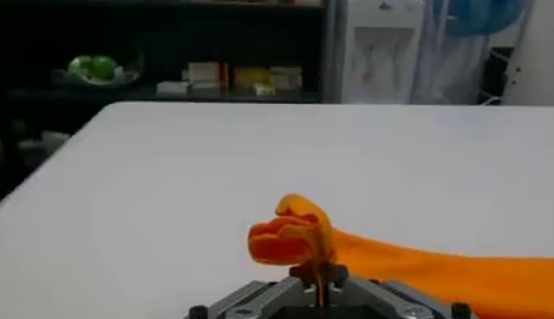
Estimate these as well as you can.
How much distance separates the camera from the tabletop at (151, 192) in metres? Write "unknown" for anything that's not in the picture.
0.41 m

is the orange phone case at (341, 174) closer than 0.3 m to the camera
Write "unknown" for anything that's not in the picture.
unknown

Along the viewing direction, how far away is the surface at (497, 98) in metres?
1.70 m

